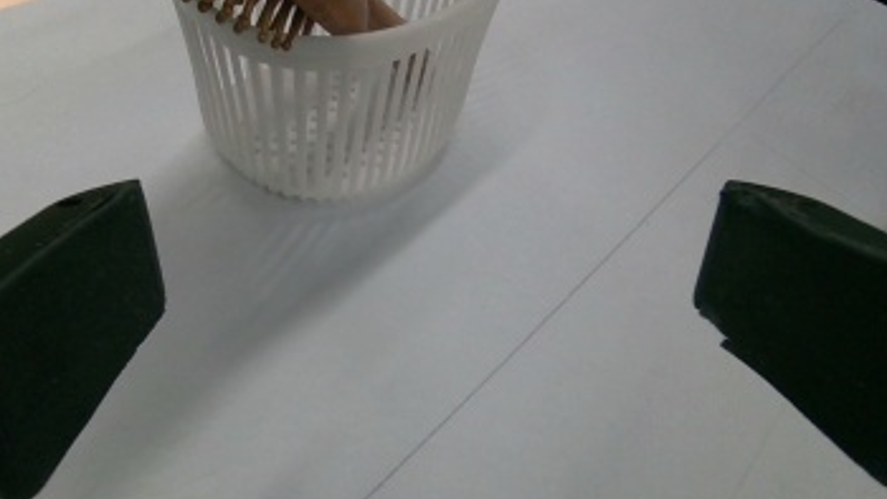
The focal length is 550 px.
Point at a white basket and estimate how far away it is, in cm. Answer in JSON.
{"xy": [343, 105], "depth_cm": 18.8}
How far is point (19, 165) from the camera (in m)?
0.233
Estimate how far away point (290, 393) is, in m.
0.199
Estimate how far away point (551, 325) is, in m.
0.231
